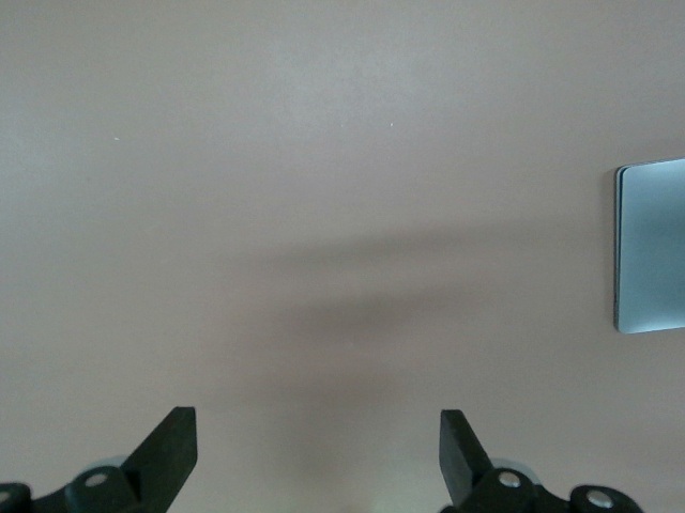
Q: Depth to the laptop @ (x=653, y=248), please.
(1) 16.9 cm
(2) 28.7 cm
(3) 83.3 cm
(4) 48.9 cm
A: (4)
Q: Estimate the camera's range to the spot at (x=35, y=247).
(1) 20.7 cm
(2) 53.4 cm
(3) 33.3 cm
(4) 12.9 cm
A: (2)
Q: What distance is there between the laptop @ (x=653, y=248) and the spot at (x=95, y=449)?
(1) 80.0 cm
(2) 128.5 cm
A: (1)
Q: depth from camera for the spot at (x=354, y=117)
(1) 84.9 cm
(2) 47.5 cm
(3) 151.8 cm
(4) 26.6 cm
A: (2)
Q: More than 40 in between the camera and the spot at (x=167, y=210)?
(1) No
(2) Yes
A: (1)
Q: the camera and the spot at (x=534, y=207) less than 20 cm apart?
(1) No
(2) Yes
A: (1)
